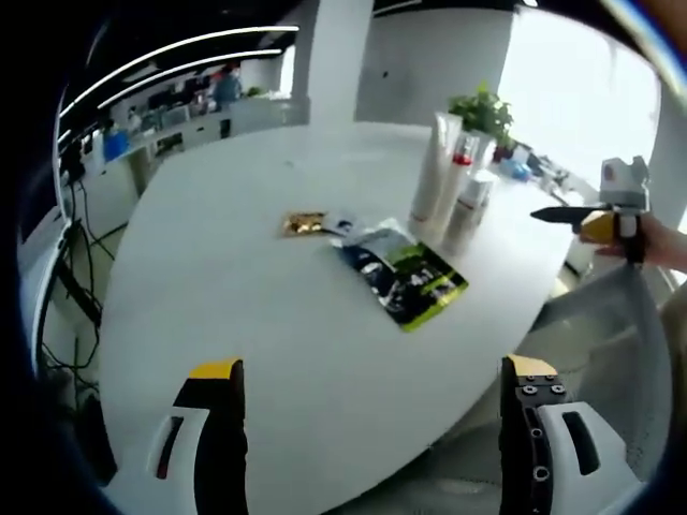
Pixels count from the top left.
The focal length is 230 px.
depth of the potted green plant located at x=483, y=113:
75.4 cm.
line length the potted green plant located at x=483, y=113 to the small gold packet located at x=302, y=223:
98.0 cm.
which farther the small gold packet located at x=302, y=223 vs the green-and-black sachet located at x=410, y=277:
The small gold packet.
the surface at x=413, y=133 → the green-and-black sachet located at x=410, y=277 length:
104.5 cm.
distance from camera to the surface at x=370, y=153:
63.0 cm.
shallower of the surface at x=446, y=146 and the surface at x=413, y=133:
The surface at x=446, y=146.
